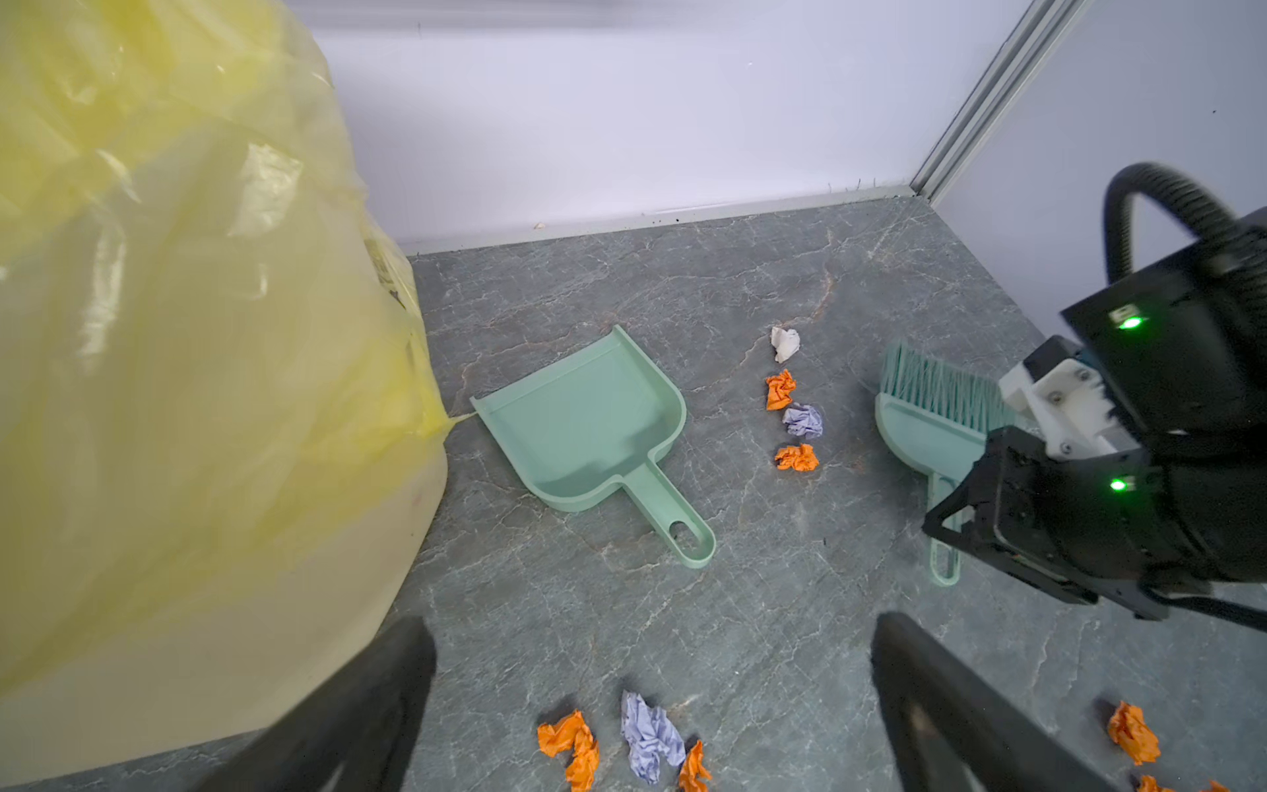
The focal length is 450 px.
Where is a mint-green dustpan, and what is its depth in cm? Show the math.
Position in the image: (590, 426)
Endpoints: (552, 363), (688, 566)
Size in pixels = √((688 - 552)² + (566 - 363)²) = 244 px
Real size ≈ 19.3 cm
Distance from the camera = focal length · real size / size in pixels = 450 · 19.3 / 244 = 35.6 cm
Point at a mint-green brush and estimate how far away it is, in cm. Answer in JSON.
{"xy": [932, 426], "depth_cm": 40.6}
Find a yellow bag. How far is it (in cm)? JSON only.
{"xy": [171, 342], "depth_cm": 9.7}
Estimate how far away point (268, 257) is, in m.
0.112
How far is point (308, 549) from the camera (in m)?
0.172
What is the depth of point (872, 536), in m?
0.356
